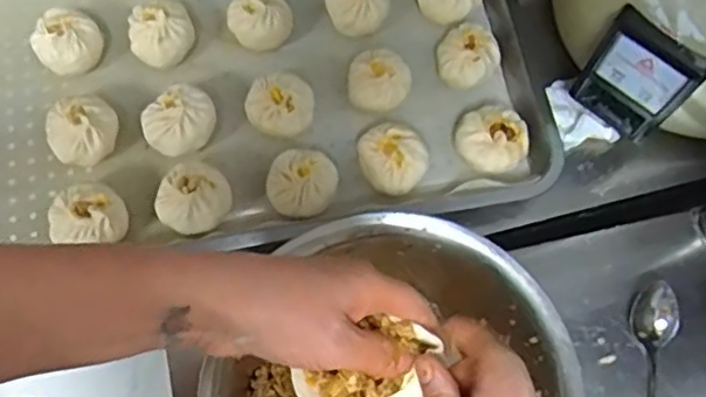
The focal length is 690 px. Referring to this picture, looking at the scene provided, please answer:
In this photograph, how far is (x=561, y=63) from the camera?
0.69 meters

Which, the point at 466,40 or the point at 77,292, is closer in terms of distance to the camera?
the point at 77,292

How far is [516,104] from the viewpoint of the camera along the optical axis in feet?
2.17

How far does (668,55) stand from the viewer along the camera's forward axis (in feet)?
1.68

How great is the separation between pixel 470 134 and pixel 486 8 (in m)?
0.16

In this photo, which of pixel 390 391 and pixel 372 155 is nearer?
pixel 390 391

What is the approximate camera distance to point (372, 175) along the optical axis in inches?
24.17

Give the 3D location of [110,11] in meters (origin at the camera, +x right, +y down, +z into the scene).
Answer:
(-0.247, -0.191, 0.708)

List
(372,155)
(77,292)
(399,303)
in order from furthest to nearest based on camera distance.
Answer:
(372,155) > (399,303) > (77,292)

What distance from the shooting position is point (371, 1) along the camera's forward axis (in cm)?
66.6

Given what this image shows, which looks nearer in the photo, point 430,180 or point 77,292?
point 77,292

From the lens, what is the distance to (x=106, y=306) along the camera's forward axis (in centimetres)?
32.5

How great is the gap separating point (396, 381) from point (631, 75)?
13.07 inches

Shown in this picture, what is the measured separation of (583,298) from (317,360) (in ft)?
1.56

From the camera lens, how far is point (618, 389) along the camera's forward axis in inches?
23.23

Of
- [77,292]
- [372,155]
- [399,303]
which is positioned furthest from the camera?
[372,155]

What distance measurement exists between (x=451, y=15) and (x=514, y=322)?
0.30m

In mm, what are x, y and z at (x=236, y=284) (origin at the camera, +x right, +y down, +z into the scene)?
(-57, 42, 339)

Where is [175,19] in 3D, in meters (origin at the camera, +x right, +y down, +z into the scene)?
(-0.167, -0.169, 0.654)

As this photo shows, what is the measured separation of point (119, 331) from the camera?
0.33 meters

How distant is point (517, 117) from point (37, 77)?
0.47m

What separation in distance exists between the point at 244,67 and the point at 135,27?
0.11m

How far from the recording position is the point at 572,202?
676mm
